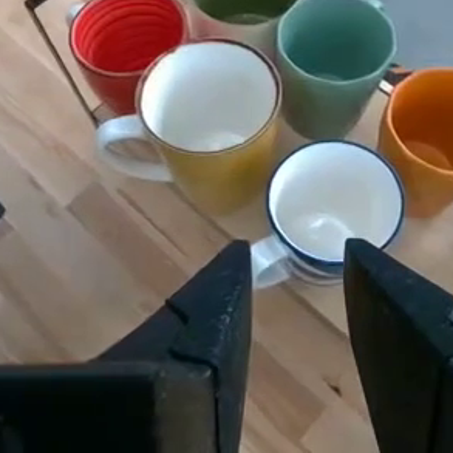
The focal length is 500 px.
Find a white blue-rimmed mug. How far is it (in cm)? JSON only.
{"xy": [334, 198], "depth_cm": 37.1}
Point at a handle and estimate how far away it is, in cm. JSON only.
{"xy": [269, 252], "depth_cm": 30.4}
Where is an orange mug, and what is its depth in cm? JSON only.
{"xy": [449, 119], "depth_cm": 39.3}
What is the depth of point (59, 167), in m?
0.488
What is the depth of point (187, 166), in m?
0.327
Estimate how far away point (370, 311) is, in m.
0.086
